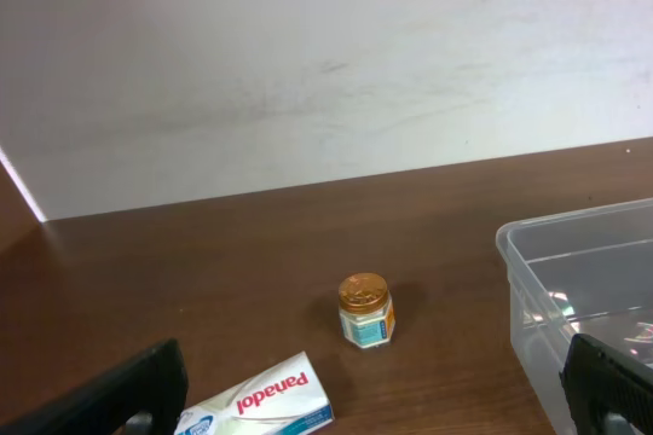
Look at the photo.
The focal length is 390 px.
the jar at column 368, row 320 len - 59 mm
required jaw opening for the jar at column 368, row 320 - 41 mm
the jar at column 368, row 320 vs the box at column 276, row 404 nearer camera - the box
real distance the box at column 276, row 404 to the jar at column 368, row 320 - 88 mm
